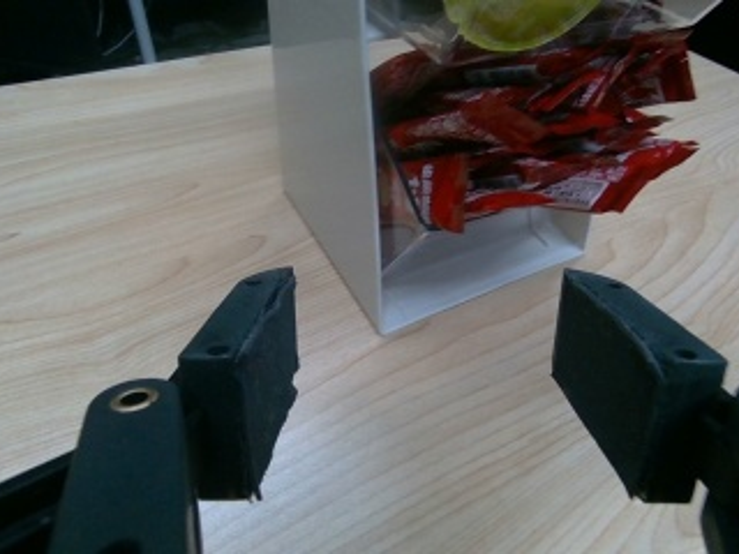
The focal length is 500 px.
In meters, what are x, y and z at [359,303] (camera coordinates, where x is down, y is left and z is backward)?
(0.014, 0.005, -0.254)

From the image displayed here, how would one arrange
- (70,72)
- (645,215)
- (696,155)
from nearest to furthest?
(645,215), (696,155), (70,72)

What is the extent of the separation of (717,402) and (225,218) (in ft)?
0.870

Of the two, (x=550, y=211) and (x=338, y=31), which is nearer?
(x=338, y=31)

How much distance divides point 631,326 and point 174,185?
0.290m

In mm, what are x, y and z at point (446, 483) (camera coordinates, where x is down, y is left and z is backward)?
(81, -30, -196)

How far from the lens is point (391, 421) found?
0.213 metres

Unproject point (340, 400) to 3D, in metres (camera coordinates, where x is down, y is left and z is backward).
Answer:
(0.054, 0.012, -0.218)

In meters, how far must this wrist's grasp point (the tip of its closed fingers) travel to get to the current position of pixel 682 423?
0.056

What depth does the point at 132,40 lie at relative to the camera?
161.9 centimetres

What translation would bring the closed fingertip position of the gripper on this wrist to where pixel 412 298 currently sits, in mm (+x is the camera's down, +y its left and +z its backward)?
(4, -10, -144)

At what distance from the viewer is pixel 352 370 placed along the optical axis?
22.8cm

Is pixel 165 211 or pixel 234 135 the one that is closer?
pixel 165 211

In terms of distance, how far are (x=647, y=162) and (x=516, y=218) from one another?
0.122 m

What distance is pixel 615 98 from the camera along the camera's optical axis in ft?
0.669

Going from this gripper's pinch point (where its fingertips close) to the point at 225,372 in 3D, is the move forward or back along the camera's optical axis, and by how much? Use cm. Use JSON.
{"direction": "back", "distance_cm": 4.3}

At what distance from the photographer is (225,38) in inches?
73.06

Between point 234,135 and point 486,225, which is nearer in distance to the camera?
point 486,225

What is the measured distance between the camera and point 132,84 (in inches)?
15.31

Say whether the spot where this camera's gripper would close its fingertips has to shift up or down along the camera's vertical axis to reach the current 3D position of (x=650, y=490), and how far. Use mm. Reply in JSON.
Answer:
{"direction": "down", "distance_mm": 24}

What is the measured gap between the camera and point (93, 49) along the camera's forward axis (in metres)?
1.390

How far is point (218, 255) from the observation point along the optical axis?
27.2cm

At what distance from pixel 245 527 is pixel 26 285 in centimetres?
16.7

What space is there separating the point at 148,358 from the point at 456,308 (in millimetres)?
148

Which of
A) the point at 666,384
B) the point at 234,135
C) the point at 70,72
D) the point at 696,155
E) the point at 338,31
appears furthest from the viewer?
the point at 70,72

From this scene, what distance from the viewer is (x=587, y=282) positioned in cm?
9.2

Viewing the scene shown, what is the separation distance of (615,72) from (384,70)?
79 mm
